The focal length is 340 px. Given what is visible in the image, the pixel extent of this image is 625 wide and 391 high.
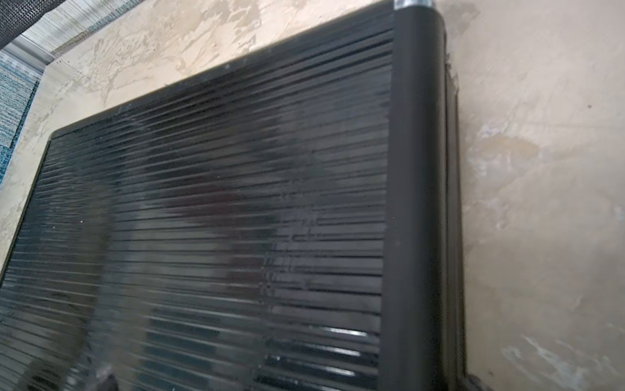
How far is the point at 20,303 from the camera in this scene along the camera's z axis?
20.8cm

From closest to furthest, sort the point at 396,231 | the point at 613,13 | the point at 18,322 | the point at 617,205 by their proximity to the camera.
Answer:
the point at 396,231
the point at 617,205
the point at 613,13
the point at 18,322

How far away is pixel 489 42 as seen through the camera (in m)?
0.183

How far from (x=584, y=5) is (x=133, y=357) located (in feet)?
0.823

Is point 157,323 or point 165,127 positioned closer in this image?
point 157,323

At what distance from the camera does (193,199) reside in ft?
0.529

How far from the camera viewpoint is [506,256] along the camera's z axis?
145 mm

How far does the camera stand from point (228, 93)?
17.5 centimetres

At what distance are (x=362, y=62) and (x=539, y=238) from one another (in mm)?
96

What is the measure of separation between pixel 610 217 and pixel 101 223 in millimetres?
244

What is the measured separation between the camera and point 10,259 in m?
0.234

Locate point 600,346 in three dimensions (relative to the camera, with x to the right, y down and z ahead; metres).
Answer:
(0.098, 0.048, 0.123)

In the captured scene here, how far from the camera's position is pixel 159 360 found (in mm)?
136

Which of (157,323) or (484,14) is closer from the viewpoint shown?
(157,323)

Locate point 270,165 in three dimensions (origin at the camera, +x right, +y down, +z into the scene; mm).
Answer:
(-18, -12, 144)

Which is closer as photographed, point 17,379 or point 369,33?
point 369,33

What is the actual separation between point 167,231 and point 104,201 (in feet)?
0.226

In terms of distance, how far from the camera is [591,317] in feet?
0.415

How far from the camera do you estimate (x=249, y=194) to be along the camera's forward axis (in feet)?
0.475

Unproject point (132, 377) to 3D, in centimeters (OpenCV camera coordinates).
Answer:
(-7.8, 7.4, 13.9)

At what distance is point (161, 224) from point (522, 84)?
0.605 feet

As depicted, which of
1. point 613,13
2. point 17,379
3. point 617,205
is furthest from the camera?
point 17,379

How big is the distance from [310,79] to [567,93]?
0.111m
